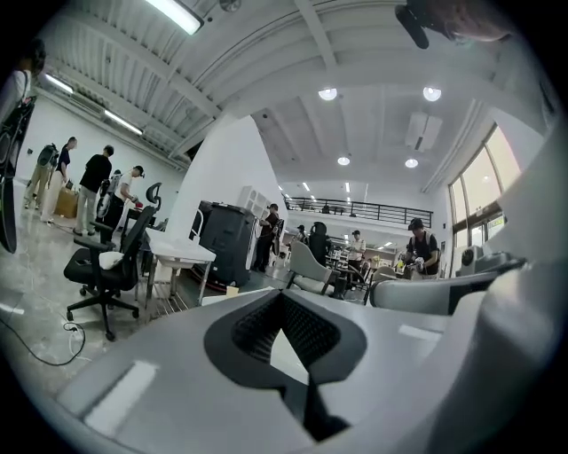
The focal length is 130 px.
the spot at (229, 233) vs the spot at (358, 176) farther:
the spot at (358, 176)
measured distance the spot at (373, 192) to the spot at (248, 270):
6.7m
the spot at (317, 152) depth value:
6.6m
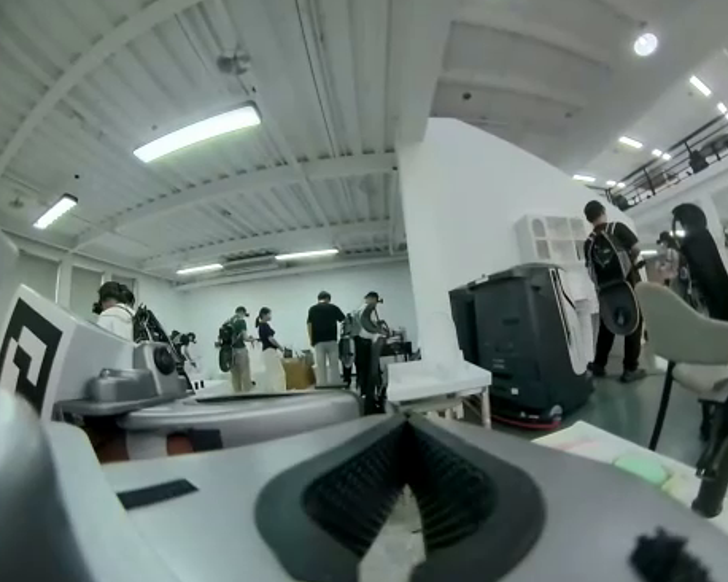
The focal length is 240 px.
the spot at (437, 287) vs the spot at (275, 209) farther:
the spot at (275, 209)
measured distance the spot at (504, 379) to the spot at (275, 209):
3.5m
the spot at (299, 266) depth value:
4.7m
